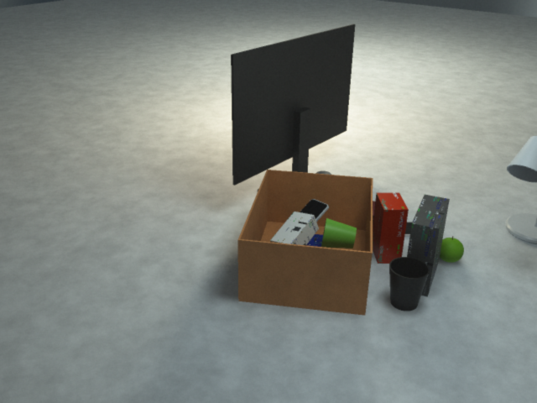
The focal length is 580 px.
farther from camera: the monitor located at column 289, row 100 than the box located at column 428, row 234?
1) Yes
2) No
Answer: 1) Yes
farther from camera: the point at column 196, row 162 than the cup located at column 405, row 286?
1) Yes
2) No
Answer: 1) Yes
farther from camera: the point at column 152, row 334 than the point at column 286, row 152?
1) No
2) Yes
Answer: 1) No
